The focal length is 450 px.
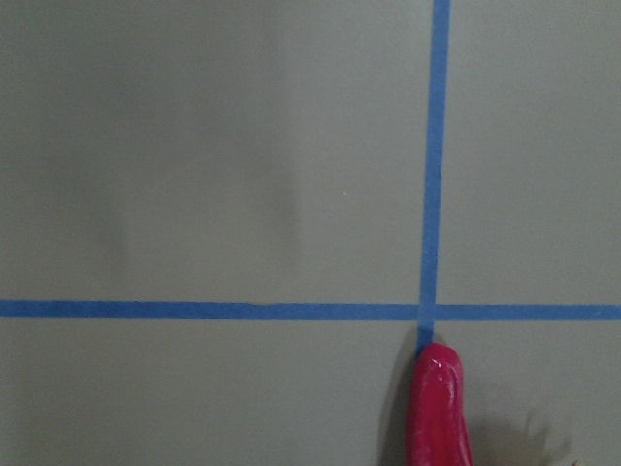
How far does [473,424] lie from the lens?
0.28 meters

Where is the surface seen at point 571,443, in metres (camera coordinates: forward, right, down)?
(0.284, 0.165, 0.132)

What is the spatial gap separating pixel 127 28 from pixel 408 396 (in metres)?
0.26

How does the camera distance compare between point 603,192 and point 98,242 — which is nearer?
point 98,242

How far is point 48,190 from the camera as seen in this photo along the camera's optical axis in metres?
0.24

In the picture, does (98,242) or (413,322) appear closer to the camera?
(98,242)

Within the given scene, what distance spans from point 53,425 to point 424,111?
0.897 feet

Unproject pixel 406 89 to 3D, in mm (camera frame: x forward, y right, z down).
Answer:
(254, 54, -82)

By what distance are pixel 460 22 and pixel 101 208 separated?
0.22m

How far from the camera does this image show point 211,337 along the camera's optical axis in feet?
0.84

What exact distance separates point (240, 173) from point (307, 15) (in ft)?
0.31

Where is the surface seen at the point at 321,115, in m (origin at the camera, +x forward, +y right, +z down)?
(0.251, 0.006, -0.067)

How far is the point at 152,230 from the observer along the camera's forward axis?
0.811 feet

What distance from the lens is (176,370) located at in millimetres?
255

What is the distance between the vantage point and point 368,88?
25.2 centimetres

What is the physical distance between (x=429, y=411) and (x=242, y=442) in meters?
0.11

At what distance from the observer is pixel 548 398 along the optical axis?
280 millimetres

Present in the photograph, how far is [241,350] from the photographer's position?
258mm

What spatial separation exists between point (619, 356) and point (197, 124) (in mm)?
293

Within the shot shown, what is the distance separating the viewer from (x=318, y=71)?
0.25 m
